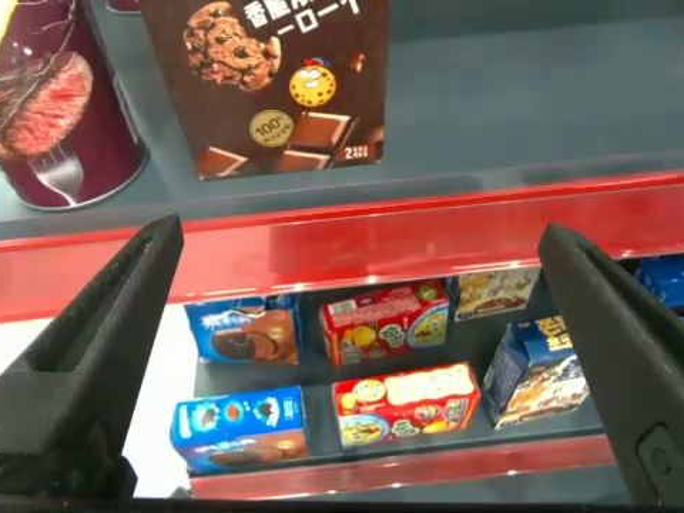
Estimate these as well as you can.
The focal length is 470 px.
Need depth of pixel (546, 470) from the camera.
[a] 795 mm [b] 533 mm
=> [b]
Need depth of the brown cookie box seen at (274, 79) from the camera.
[a] 346 mm [b] 181 mm [c] 1267 mm [d] 662 mm
=> [b]
Need depth of pixel (409, 339) from the camera.
[a] 812 mm [b] 263 mm [c] 558 mm [d] 383 mm
=> [c]
Need depth of the maroon can seen at (30, 99) from the camera.
[a] 284 mm [b] 174 mm
=> [b]
Need depth of pixel (278, 245) from the camera.
[a] 124 mm [b] 208 mm
=> [b]
Need depth of pixel (57, 171) from the camera.
[a] 61 mm [b] 195 mm [c] 34 mm [d] 109 mm
=> [b]
Does pixel (405, 26) appear closer to the camera than pixel (187, 71) in this picture?
[a] No [b] Yes
=> [a]
If you measured straight from the brown cookie box seen at (274, 79) to the maroon can seen at (30, 99) with a ruler, what would you get?
[a] 94 mm [b] 67 mm [c] 48 mm
=> [a]
